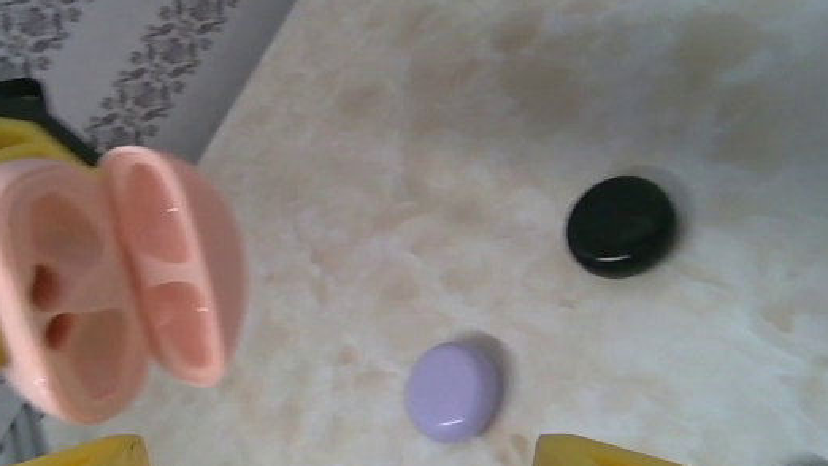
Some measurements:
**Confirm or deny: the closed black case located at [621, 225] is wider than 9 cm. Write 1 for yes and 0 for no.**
0

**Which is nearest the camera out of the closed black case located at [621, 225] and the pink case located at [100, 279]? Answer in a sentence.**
The pink case is nearer the lens.

